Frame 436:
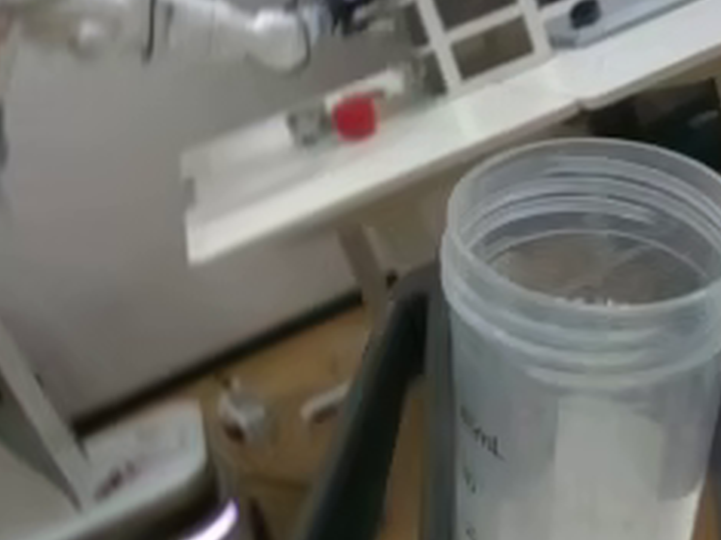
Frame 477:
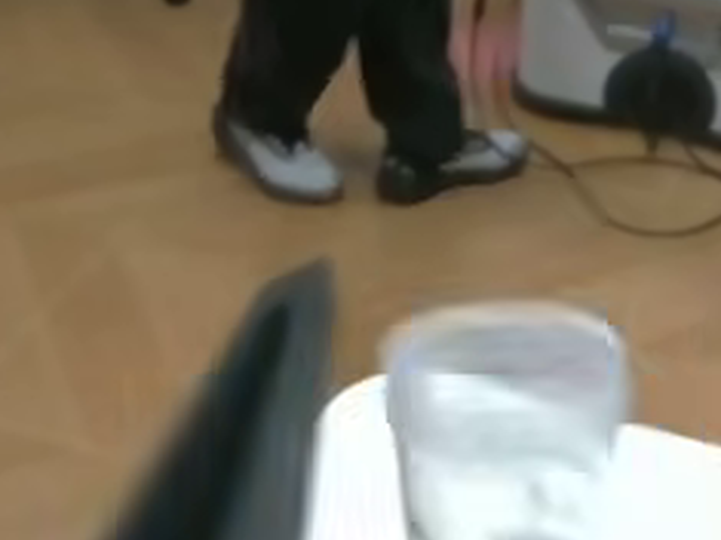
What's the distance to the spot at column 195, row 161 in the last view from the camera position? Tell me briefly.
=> It's about 6 ft away.
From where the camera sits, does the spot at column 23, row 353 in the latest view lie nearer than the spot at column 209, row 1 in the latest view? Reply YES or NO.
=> YES
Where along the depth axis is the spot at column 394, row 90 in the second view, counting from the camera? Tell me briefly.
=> 5 ft from the camera.
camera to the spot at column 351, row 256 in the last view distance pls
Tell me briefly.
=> I'd estimate 5 ft.
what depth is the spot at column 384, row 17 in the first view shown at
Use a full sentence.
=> The camera is 6 ft from the spot at column 384, row 17 in the first view shown.
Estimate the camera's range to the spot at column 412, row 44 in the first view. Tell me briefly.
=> Roughly 6 ft from the viewpoint.
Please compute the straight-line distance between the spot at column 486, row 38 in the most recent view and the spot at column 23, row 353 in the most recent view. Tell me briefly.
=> 4 ft or so.
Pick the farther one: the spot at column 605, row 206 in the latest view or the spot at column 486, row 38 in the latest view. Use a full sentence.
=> That would be the spot at column 486, row 38 in the latest view.
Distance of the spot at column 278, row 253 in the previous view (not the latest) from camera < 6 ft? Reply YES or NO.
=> NO
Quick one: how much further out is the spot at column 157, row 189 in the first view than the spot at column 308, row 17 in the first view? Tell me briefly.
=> I'd say 4 ft.
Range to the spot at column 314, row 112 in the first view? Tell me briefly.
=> 6 ft from the camera.
